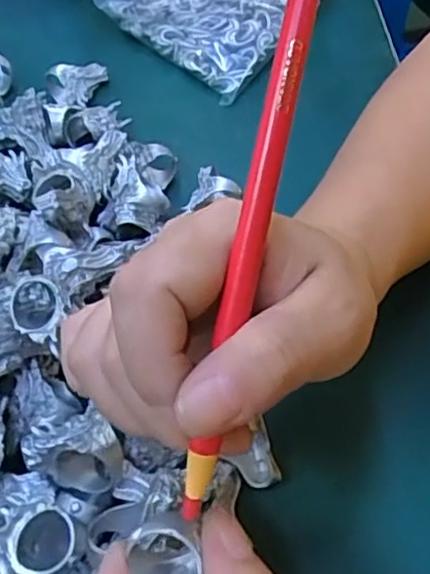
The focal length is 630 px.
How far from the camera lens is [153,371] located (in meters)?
0.17

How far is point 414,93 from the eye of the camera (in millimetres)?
291

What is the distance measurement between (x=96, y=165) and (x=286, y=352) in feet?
0.64

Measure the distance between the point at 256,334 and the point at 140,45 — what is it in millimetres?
308

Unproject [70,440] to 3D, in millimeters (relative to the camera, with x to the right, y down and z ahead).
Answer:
(-52, 55, 246)

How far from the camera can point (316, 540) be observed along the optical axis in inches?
10.63

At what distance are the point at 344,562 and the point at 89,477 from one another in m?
0.11

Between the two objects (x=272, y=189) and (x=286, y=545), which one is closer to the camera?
(x=272, y=189)

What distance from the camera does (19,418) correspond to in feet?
0.88

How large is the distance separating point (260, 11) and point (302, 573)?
0.32 metres

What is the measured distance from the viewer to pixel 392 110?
0.29m

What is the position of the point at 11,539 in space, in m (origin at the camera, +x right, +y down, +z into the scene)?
(-0.069, 0.085, 0.234)

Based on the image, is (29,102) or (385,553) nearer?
(385,553)

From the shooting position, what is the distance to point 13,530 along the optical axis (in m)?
0.24

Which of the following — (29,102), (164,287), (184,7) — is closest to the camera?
(164,287)

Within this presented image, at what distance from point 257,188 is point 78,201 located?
0.15m

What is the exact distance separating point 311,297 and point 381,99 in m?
0.17

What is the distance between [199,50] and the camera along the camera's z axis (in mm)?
391

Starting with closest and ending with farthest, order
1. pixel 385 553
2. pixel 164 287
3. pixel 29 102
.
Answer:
pixel 164 287 < pixel 385 553 < pixel 29 102

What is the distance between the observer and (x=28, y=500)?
0.851 ft

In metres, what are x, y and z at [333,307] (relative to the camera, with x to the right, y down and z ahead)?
(0.035, 0.006, 0.184)

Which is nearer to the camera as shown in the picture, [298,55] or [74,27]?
[298,55]

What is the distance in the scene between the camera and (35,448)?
0.25 metres
